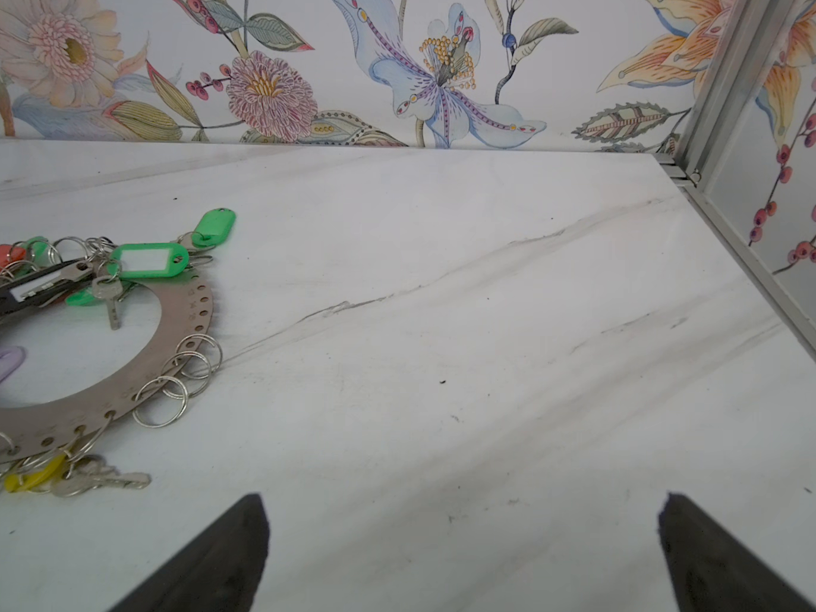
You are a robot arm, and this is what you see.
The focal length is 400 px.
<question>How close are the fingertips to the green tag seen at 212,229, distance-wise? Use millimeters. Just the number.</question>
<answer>291</answer>
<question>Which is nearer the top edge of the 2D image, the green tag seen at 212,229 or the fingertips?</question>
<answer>the green tag seen at 212,229</answer>
